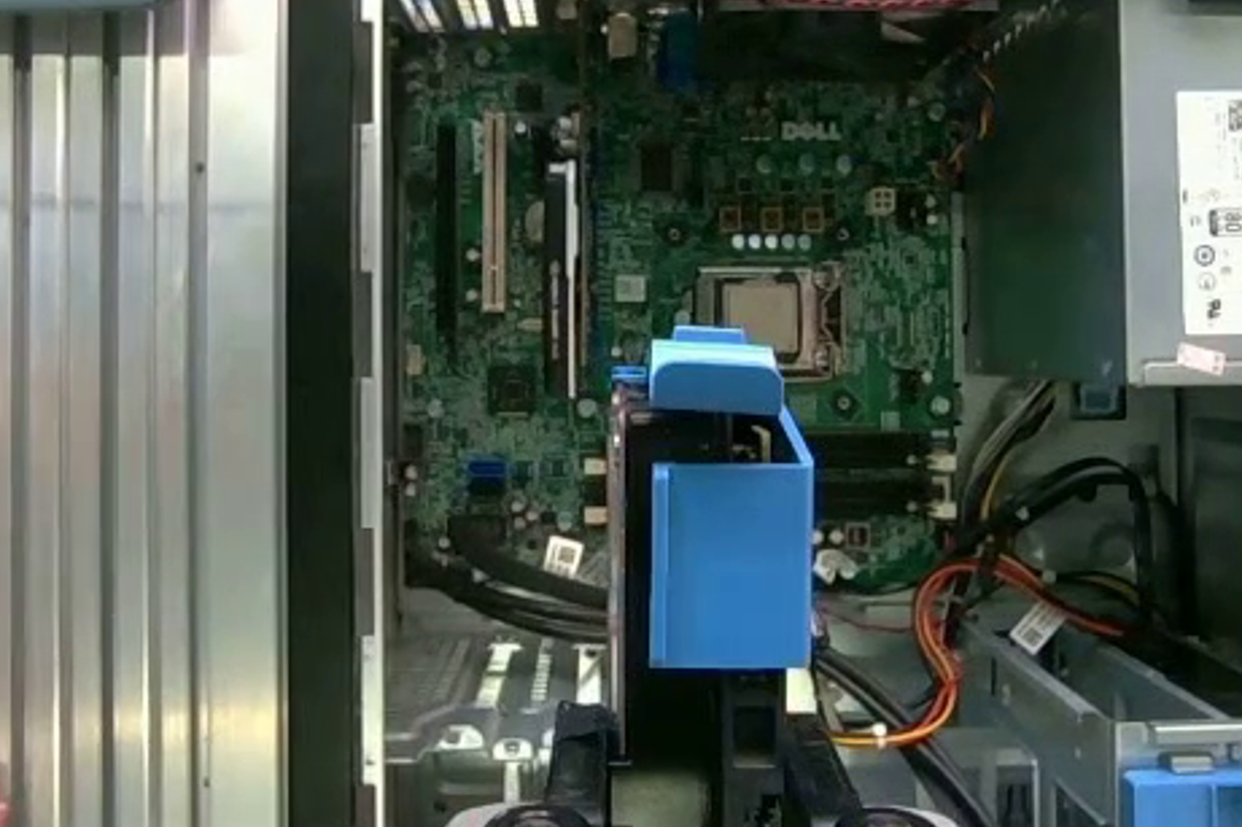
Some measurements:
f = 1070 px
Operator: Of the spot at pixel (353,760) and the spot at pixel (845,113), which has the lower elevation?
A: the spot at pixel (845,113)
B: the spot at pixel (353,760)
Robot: A
